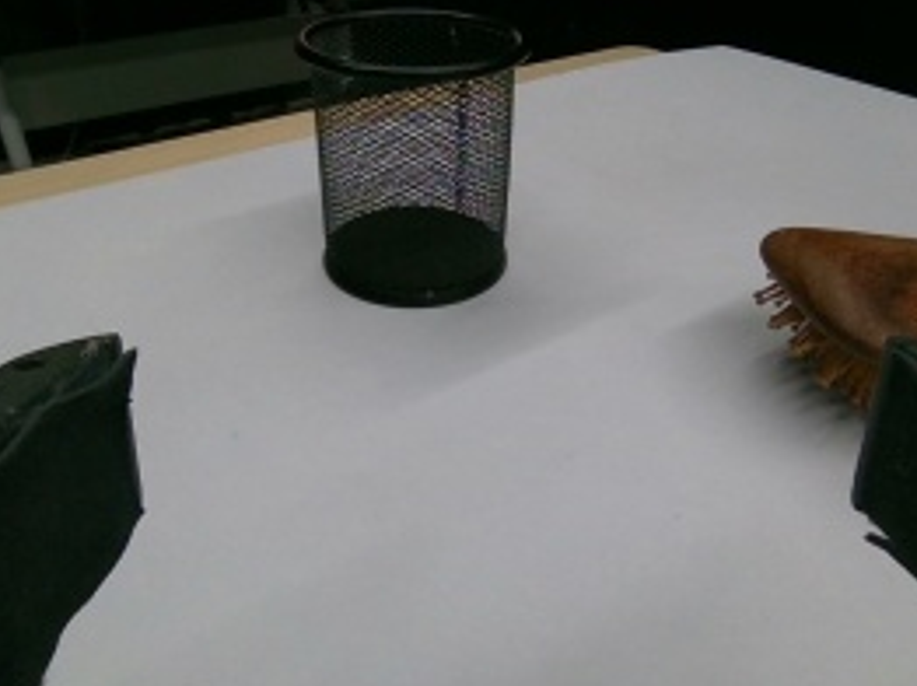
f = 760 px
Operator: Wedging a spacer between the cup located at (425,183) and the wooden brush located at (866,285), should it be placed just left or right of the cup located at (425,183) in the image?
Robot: right
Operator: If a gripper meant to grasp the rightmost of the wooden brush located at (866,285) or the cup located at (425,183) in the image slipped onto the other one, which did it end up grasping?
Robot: the cup
